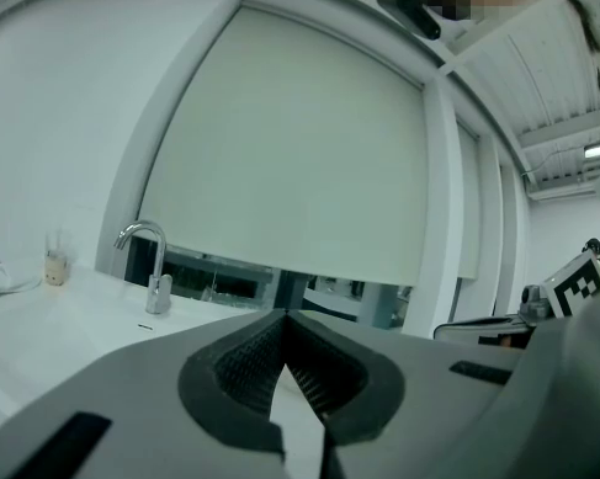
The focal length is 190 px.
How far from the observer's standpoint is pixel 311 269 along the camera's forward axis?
2.759 ft

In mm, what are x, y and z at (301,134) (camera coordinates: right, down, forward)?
(12, -482, 779)

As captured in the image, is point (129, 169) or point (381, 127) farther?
point (381, 127)

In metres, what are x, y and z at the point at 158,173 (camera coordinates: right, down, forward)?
(-0.589, -0.270, 0.617)

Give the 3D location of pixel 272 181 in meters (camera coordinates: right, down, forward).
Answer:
(-0.114, -0.247, 0.761)

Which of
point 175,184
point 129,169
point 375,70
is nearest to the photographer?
point 129,169

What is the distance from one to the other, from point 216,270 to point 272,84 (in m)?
1.172

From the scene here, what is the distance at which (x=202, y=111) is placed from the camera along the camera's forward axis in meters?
0.642

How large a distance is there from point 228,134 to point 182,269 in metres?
0.937

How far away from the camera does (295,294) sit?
86.4 cm

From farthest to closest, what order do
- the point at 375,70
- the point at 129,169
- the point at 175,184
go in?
the point at 375,70 > the point at 175,184 > the point at 129,169

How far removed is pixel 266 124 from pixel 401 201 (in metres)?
0.809

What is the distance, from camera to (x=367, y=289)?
4.649ft

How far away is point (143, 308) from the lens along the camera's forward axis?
426 mm

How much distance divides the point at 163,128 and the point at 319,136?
0.721 meters

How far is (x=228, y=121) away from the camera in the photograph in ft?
2.233

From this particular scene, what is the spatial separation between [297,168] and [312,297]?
1032 mm

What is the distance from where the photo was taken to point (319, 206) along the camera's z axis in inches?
32.67

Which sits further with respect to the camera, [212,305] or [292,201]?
[292,201]

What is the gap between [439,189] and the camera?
3.126 ft

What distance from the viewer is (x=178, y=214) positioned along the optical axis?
66.0 centimetres

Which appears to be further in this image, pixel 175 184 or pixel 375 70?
pixel 375 70

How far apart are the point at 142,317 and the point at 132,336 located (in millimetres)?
74
